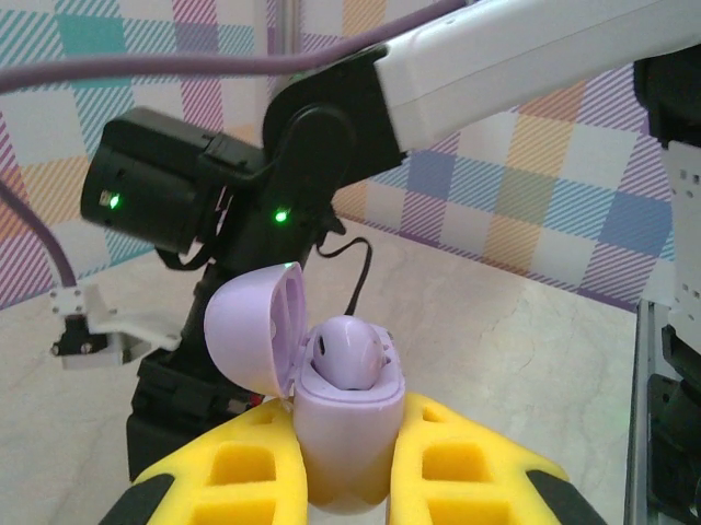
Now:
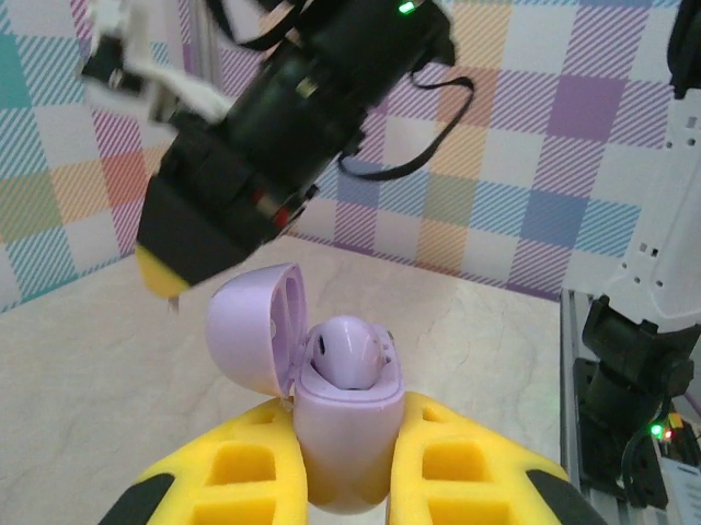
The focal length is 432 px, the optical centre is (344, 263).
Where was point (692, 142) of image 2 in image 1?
moved
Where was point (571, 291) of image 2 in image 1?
[651, 303]
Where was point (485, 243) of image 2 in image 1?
[559, 244]
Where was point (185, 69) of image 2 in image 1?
[268, 50]
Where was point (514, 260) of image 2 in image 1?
[589, 265]
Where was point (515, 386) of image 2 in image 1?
[581, 395]
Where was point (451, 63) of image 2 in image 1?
moved
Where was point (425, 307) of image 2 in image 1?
[490, 305]
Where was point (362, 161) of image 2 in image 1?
[435, 151]
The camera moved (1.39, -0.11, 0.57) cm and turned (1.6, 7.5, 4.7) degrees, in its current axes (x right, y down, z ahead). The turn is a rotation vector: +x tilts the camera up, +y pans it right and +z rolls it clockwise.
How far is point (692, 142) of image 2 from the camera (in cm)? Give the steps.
Same point in image 1: it moved, so can't triangulate
Estimated depth ≈ 32.4 cm
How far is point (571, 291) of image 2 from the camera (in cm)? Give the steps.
Same point in image 1: (651, 303)
Lens distortion: small
Without the rotation = (651, 303) rotated by (-1.6, -7.5, -4.7) degrees = (576, 290)
Parallax in x = 576 - 571 = 5 px, too small to triangulate
Estimated depth ≈ 74.0 cm
